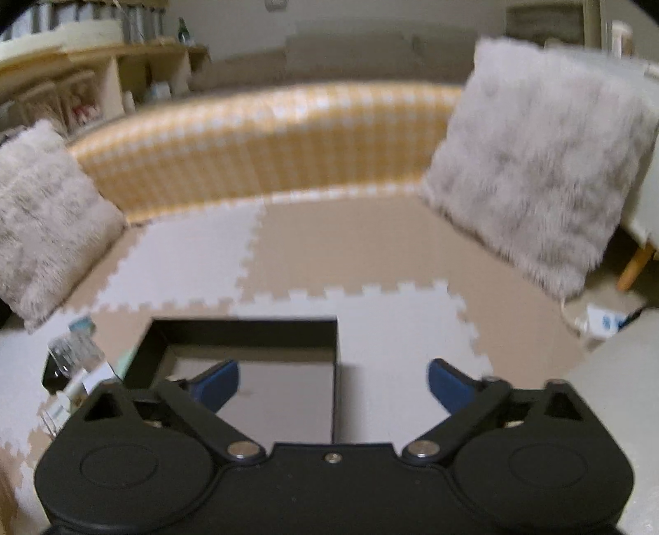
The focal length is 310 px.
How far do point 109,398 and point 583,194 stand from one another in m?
0.477

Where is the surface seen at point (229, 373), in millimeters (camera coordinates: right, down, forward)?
(-45, 37, 120)

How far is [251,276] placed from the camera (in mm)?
436

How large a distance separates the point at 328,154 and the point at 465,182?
0.260 metres

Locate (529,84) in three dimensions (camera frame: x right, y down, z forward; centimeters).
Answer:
(27.8, -29.0, 30.5)

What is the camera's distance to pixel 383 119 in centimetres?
49.1

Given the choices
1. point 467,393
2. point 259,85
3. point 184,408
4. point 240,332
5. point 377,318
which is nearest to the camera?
point 184,408

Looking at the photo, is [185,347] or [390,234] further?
[390,234]

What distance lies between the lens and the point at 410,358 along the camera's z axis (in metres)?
0.312

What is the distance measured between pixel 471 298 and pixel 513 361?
4.20 inches

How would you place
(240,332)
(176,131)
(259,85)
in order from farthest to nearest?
1. (259,85)
2. (176,131)
3. (240,332)

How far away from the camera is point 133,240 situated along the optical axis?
560mm

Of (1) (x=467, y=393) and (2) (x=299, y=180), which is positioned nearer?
(1) (x=467, y=393)

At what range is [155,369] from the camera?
10.75 inches

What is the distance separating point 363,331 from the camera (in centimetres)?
34.5

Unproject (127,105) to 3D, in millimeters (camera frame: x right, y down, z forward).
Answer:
(-789, -675, 800)

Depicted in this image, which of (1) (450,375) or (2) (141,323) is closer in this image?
(1) (450,375)

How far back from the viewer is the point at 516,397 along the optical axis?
7.8 centimetres

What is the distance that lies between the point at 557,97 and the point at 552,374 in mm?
361

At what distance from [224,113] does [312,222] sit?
270 millimetres

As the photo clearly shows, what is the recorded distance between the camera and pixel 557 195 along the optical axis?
12.61 inches

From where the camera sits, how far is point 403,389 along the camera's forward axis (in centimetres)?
28.4

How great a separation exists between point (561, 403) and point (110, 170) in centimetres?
77.5
